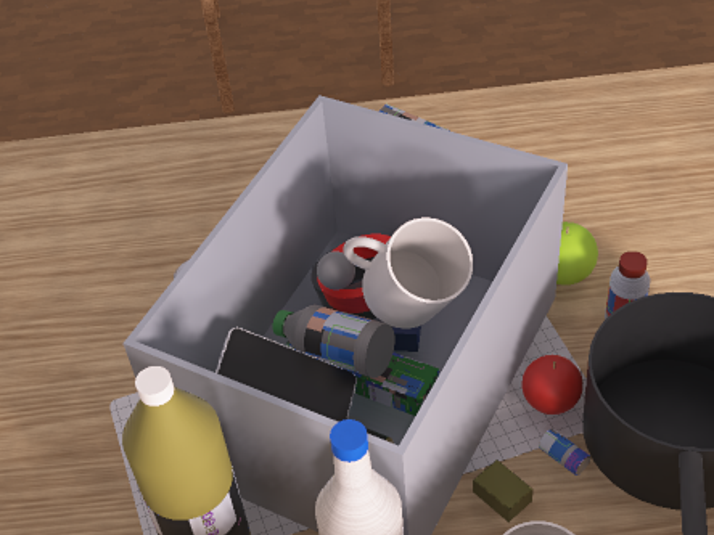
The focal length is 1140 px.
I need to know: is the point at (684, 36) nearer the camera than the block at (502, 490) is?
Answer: No
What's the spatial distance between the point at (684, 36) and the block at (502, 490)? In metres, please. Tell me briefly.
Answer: Close to 1.84 metres.
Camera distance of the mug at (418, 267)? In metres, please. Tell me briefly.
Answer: 1.25 metres, roughly.
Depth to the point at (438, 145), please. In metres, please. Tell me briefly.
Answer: 1.28 metres or so.
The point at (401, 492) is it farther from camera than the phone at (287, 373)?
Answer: No
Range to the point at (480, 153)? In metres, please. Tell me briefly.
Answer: Estimated at 1.26 metres.
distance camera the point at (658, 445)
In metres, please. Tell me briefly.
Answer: Its depth is about 1.11 metres.
